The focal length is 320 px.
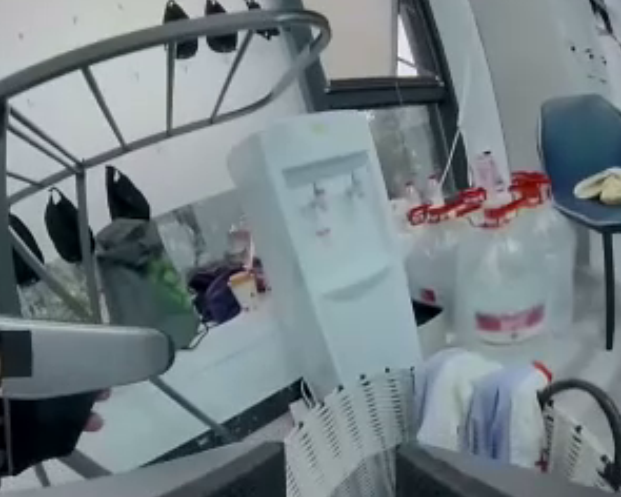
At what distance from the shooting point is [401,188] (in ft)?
5.870

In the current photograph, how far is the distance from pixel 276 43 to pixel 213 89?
36.4 cm

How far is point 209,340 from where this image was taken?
0.896 m

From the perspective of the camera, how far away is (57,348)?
104 millimetres

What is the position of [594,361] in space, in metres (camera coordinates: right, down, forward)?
(0.872, 0.325, 0.724)

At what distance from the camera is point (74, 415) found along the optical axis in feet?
0.427

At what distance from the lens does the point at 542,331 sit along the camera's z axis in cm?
73.5

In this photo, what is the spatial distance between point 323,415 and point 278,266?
47.2 centimetres

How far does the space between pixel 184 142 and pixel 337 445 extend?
1.154m

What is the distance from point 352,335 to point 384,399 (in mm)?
332

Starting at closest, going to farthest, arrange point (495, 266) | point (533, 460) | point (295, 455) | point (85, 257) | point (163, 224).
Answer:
point (533, 460), point (295, 455), point (85, 257), point (495, 266), point (163, 224)

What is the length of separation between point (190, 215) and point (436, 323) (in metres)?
0.975

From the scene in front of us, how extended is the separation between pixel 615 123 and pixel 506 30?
74.6 centimetres

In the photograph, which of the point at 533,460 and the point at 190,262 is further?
the point at 190,262

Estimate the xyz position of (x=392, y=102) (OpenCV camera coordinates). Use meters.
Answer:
(0.408, -0.756, 1.548)

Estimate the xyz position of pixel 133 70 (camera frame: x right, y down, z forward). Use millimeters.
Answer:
(-663, -676, 1067)

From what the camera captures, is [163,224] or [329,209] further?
[163,224]

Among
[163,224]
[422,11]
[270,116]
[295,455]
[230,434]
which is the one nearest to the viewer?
[295,455]

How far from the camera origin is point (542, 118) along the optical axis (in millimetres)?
1016

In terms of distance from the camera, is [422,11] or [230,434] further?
[422,11]

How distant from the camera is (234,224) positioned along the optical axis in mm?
1451

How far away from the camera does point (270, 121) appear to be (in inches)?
52.06

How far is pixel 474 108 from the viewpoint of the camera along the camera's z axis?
1593mm
